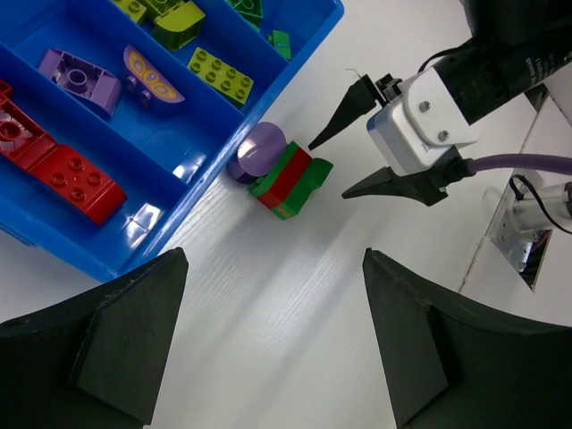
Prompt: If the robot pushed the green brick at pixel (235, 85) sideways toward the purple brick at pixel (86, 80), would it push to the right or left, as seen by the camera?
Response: Left

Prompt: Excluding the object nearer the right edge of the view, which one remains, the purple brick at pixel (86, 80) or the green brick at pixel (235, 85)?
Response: The purple brick

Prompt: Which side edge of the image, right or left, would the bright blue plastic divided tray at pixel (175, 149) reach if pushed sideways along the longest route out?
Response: Right

